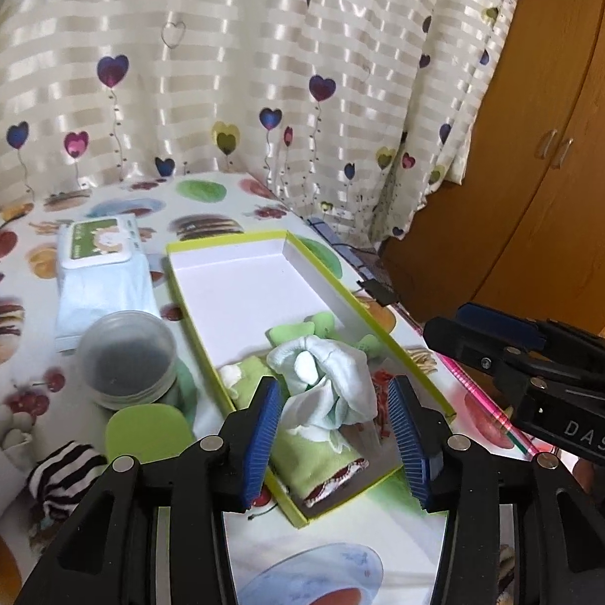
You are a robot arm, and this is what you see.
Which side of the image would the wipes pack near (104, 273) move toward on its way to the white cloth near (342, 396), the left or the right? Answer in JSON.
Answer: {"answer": "right"}
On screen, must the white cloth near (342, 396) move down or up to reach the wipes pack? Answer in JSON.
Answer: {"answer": "up"}
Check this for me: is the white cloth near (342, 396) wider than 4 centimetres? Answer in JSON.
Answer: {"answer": true}
